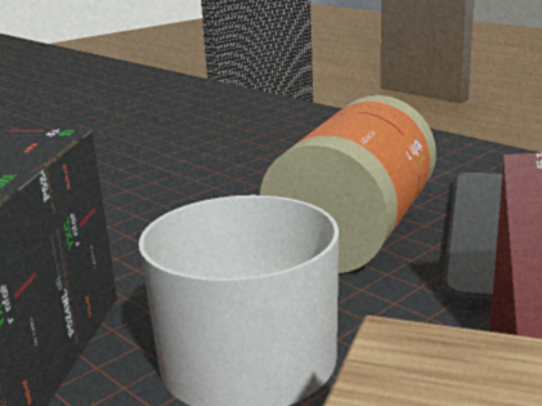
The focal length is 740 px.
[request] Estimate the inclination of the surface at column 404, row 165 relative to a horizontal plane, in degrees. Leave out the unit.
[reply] 66
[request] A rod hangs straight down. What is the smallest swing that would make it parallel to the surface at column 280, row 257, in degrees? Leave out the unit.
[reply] 2
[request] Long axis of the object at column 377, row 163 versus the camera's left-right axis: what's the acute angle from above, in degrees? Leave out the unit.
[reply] 65
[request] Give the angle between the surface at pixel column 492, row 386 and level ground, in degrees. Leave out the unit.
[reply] 0
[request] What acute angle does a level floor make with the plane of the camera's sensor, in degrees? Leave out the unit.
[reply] 67
